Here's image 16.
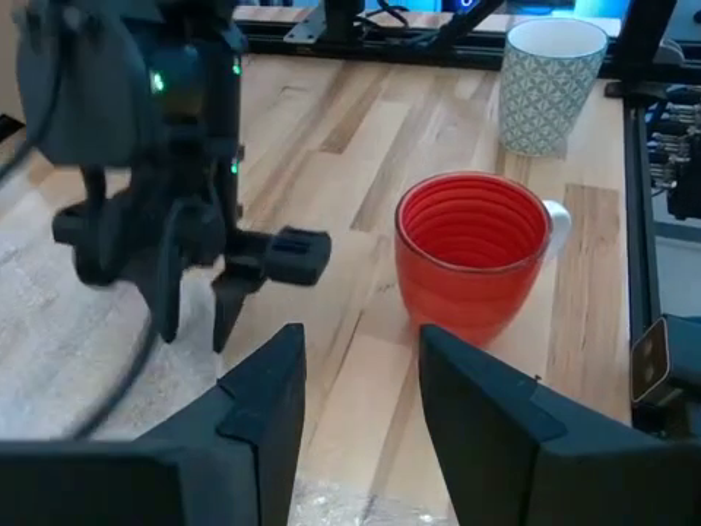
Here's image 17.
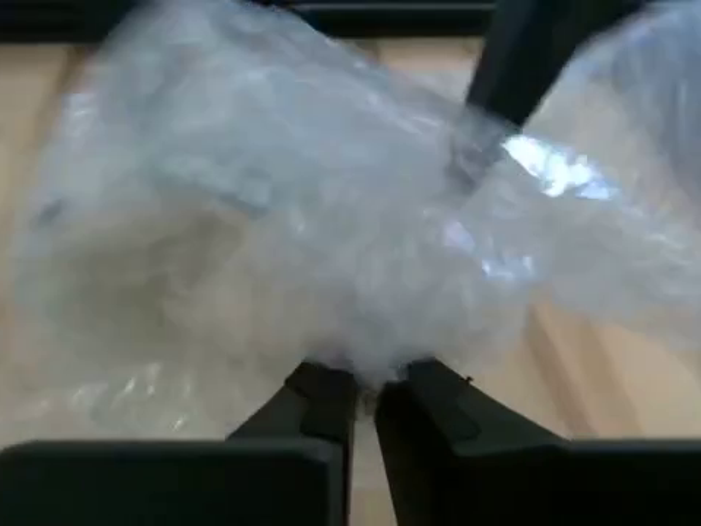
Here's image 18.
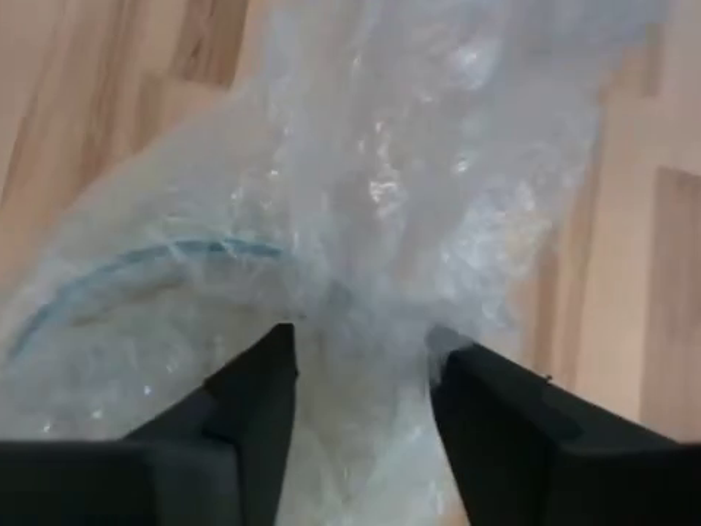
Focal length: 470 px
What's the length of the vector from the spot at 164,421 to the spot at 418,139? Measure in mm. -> around 191 millimetres
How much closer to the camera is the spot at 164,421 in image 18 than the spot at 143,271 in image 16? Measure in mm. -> 187 millimetres
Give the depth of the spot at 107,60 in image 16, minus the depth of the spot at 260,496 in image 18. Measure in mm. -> 120 millimetres
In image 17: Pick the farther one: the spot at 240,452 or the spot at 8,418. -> the spot at 8,418
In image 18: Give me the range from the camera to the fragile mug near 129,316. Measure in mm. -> around 195 millimetres
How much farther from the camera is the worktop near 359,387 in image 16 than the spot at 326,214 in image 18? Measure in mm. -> 112 millimetres
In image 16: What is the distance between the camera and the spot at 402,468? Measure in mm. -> around 289 millimetres
